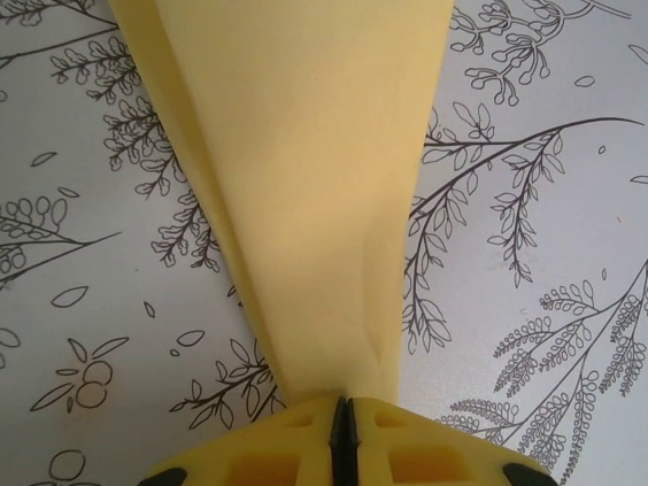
<question>Give me the depth of the paper seen at (309, 186). Answer in centimeters.</question>
<answer>around 9.6 cm</answer>
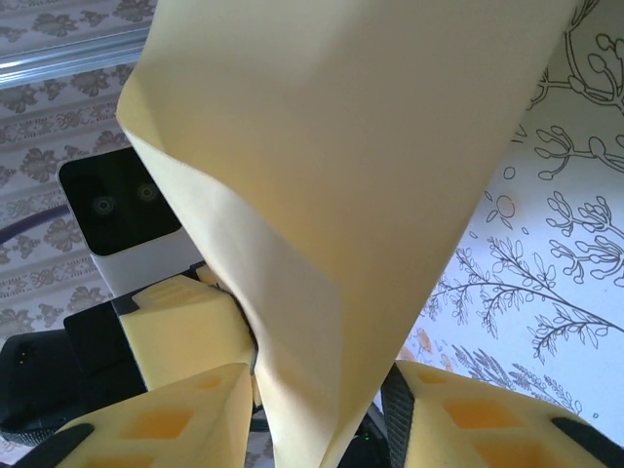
<question>Give me the depth of the spot at pixel (554, 86). Answer in centimeters.</question>
<answer>around 10.8 cm</answer>
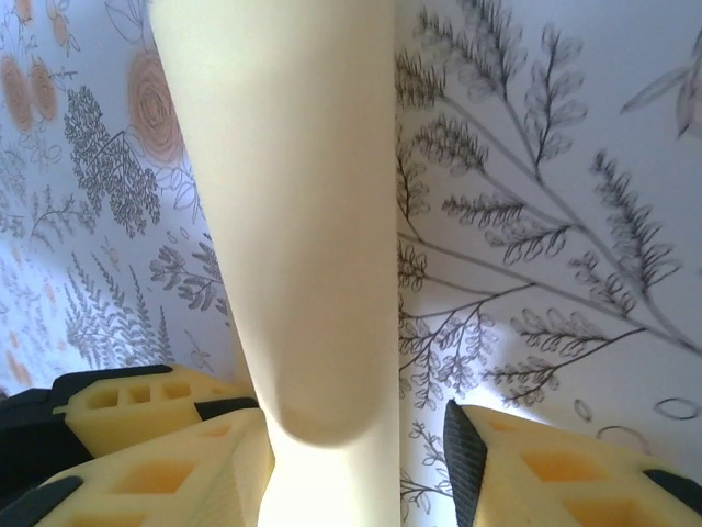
<question>Give me the depth of the spot at pixel (304, 114). Answer in centimeters.</question>
<answer>around 7.2 cm</answer>
